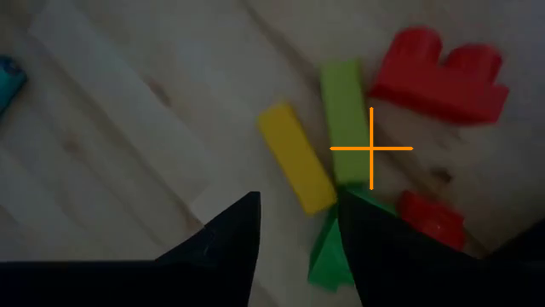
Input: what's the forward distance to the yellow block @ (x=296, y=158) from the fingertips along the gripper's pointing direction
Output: 6.9 cm
